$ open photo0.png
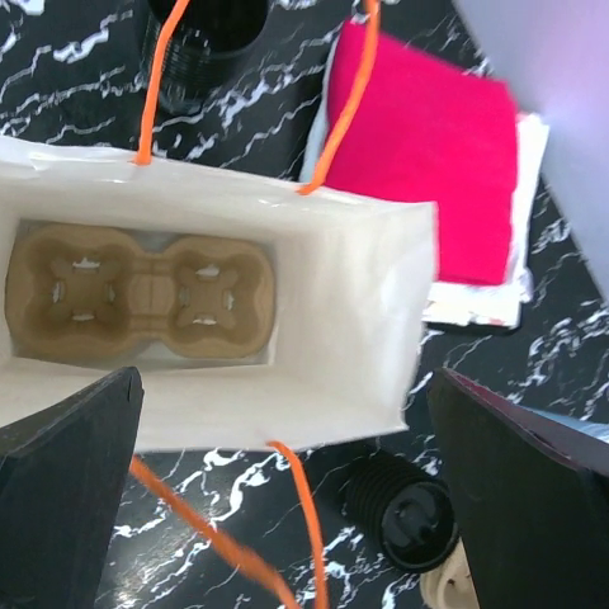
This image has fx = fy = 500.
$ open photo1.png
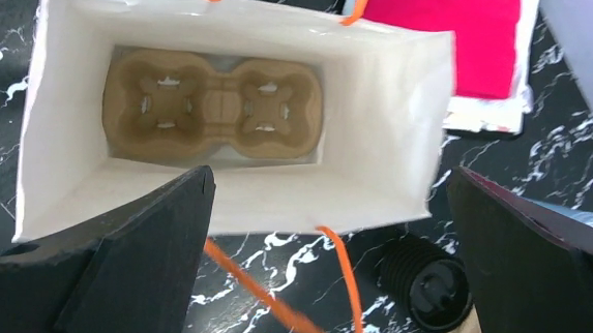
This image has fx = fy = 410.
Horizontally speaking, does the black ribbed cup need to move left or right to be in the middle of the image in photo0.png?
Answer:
left
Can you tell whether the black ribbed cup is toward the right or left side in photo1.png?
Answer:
right
